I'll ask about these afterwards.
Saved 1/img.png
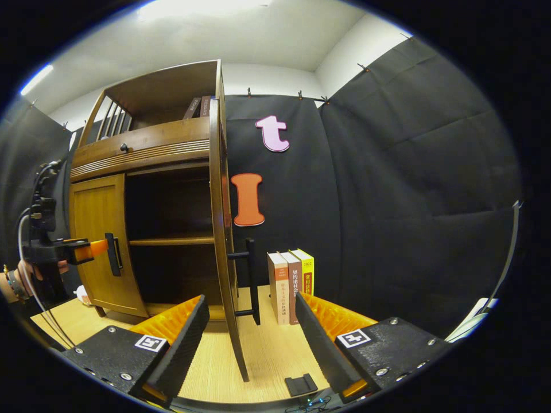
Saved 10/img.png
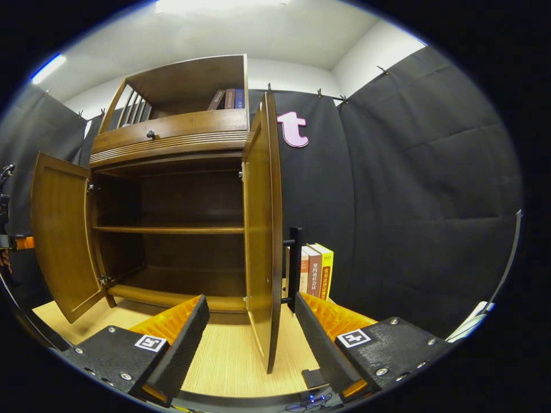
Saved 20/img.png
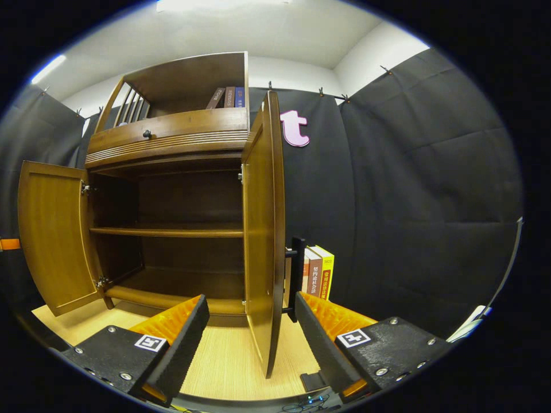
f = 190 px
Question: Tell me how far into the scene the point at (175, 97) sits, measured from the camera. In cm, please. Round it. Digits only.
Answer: 81

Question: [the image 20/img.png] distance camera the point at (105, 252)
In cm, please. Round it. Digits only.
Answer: 49

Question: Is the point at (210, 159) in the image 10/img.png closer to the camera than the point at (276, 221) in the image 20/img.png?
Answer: no

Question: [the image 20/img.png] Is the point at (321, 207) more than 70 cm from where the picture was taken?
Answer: yes

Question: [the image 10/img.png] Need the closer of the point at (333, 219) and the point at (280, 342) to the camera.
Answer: point at (280, 342)

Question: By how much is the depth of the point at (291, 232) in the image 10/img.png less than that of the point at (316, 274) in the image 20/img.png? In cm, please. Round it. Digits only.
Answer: 31

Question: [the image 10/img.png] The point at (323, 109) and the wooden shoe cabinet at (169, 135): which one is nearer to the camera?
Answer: wooden shoe cabinet at (169, 135)

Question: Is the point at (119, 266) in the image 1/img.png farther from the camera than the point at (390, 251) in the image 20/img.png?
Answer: no

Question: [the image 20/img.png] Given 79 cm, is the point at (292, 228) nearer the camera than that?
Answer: no

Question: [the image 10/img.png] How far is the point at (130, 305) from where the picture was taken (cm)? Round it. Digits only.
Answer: 50

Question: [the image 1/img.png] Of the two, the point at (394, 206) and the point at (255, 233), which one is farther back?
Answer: point at (255, 233)

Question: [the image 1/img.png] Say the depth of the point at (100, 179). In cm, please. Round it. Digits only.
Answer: 40

